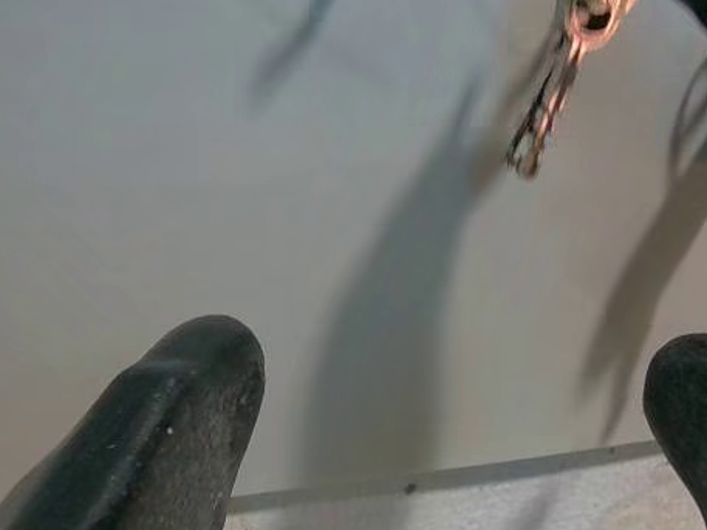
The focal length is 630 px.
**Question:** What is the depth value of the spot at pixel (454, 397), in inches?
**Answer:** 7.4 in.

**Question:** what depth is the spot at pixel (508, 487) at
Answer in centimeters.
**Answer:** 21.2 cm.

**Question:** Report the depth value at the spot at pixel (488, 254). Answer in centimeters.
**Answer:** 17.4 cm.

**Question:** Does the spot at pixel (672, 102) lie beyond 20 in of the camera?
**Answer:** No.

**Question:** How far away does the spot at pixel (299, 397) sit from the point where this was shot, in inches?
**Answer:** 6.8 in.

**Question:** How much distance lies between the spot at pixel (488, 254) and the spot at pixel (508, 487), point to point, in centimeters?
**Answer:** 9.2 cm.

